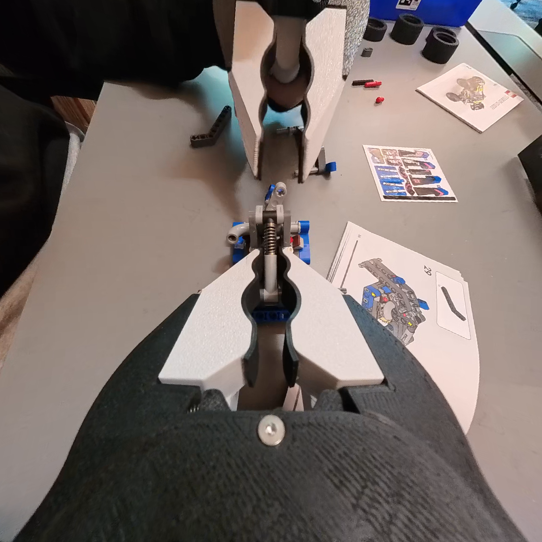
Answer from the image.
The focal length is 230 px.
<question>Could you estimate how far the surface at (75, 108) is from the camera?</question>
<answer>0.661 m.</answer>
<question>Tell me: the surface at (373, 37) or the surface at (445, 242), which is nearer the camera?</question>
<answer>The surface at (445, 242).</answer>
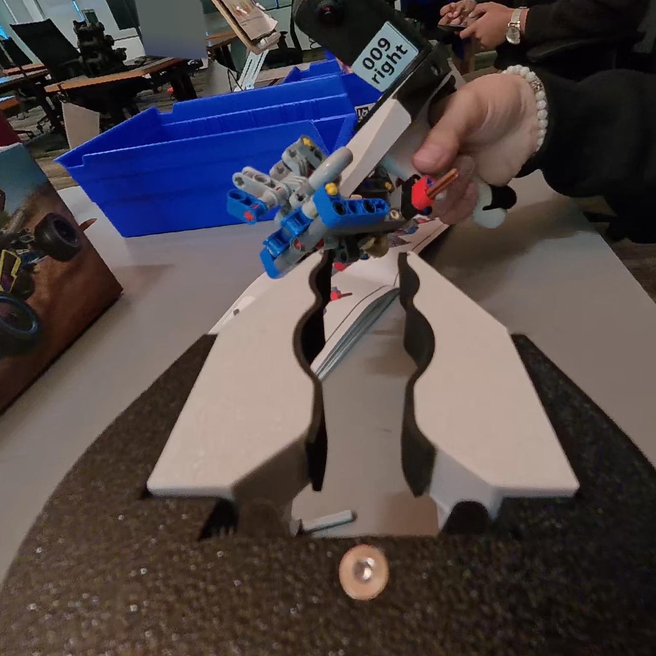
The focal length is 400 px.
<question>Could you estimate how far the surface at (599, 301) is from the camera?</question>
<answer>0.251 m.</answer>
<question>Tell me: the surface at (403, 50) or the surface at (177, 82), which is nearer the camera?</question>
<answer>The surface at (403, 50).</answer>
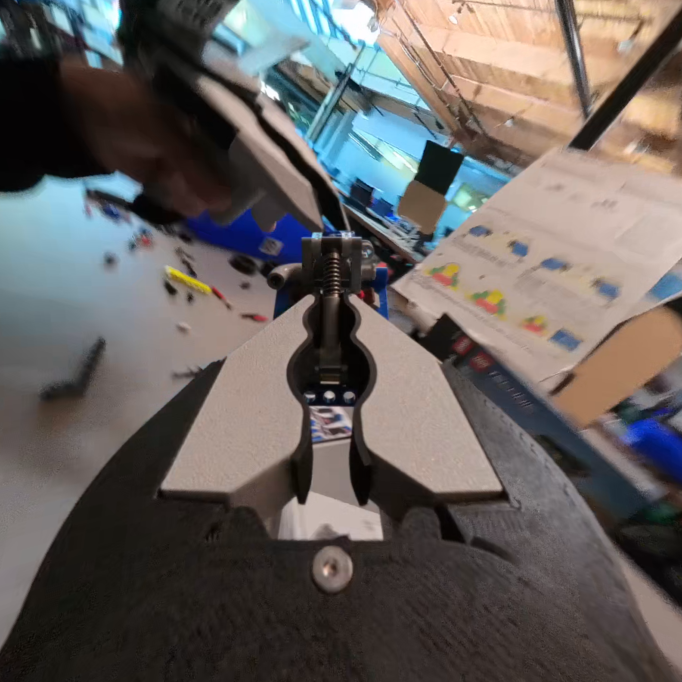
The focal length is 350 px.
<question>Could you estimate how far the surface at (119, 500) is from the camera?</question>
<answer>0.062 m.</answer>
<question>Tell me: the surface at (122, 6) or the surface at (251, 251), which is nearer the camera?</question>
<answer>The surface at (122, 6).</answer>
